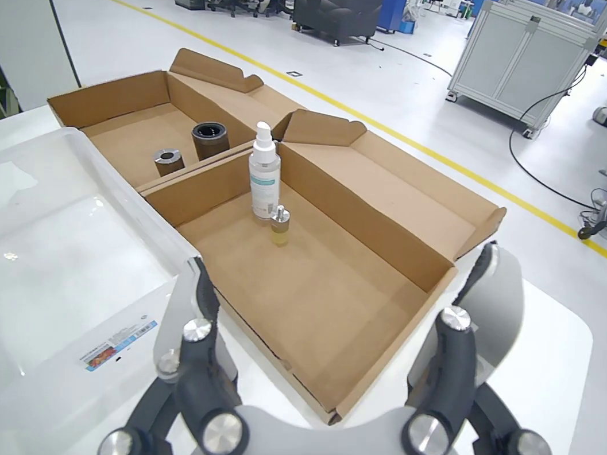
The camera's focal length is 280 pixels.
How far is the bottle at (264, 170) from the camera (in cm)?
35.0
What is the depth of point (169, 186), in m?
0.337
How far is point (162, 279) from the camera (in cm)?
33.4
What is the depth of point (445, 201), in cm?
52.0
